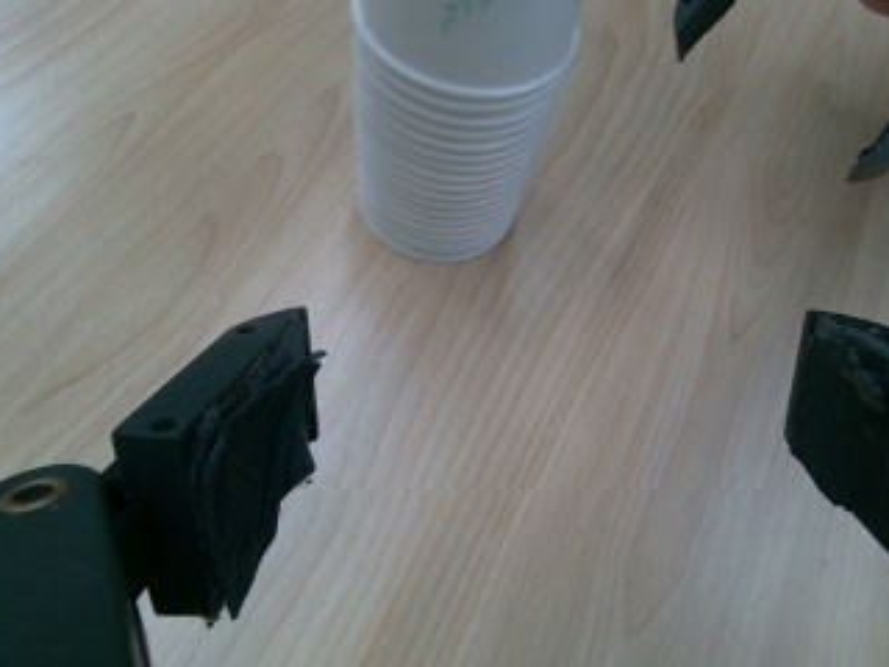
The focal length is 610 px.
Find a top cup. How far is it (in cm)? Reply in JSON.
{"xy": [440, 34], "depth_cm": 16.4}
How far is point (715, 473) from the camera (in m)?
0.243
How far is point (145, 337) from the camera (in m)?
0.226
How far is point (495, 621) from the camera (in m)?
0.206
